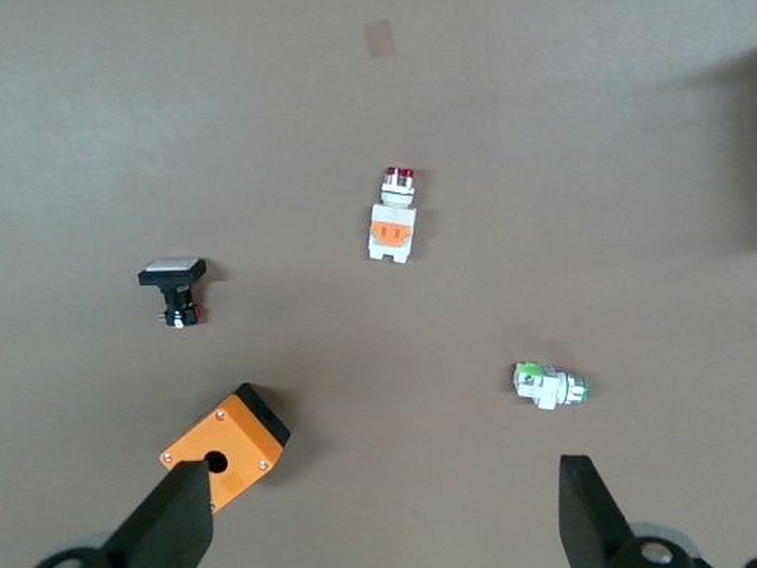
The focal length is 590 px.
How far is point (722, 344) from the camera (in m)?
0.549
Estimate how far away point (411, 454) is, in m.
0.579
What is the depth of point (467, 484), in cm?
58.2
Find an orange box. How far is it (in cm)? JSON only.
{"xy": [225, 443], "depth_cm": 51.3}
